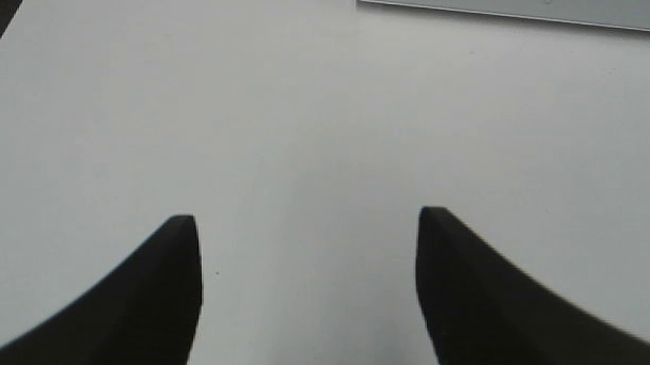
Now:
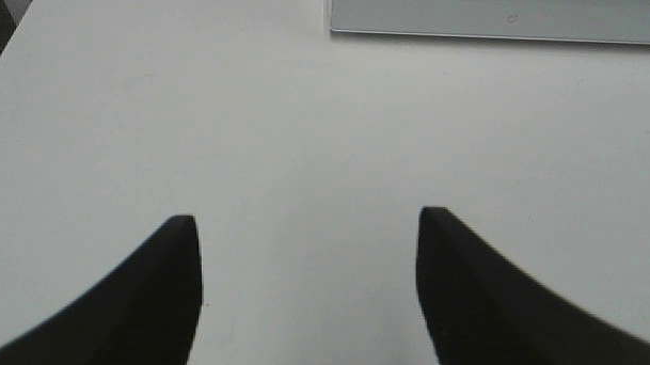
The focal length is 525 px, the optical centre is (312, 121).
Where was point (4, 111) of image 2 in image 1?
[21, 62]
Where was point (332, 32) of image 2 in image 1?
[358, 1]
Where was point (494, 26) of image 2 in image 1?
[528, 7]
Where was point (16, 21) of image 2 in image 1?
out of view
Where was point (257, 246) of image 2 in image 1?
[268, 219]
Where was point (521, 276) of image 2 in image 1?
on the gripper
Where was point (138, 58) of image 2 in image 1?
[157, 16]
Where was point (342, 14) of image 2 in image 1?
out of view
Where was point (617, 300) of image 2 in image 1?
[627, 301]
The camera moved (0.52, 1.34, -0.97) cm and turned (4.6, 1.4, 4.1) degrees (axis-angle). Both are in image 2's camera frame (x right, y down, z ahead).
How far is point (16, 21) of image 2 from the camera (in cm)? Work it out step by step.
In image 1: out of view, so can't triangulate
Depth by eye ≈ 60.0 cm
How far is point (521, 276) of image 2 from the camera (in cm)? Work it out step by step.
In image 1: it moves with the camera, so can't triangulate
Depth by eye ≈ 8.9 cm
